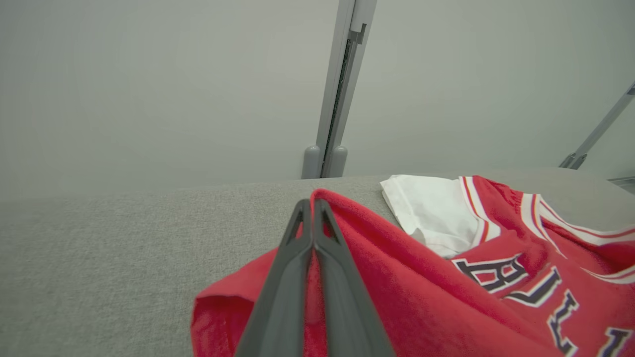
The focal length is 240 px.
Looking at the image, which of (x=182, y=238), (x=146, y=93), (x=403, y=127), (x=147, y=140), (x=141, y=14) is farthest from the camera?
(x=403, y=127)

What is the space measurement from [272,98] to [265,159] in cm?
15.1

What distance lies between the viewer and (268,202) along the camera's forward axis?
25.6 centimetres

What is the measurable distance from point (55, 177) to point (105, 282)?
53.4cm

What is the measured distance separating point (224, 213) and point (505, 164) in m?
0.992

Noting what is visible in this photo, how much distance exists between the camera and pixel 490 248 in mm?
196

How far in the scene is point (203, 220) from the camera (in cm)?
21.9

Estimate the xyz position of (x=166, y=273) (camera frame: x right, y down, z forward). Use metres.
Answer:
(-0.110, 0.061, 0.171)

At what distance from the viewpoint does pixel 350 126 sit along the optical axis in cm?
60.0

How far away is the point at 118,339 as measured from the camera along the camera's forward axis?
13.3 centimetres

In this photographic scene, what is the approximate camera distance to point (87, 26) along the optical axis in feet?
1.159

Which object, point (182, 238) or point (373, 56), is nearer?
point (182, 238)

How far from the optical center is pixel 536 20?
21.05 inches

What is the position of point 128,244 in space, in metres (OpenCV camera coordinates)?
(-0.151, 0.044, 0.186)

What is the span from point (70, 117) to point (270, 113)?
0.371m

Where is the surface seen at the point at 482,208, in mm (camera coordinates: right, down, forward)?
(180, 21, 261)

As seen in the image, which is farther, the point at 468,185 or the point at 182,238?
the point at 468,185

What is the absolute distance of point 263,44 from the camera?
1.448 feet

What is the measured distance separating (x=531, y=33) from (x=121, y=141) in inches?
37.88

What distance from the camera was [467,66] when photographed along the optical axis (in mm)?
571

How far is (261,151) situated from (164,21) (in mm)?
296

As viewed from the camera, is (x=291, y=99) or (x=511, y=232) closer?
(x=511, y=232)

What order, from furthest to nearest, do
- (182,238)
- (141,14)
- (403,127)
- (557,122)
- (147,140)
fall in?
(557,122), (403,127), (147,140), (141,14), (182,238)
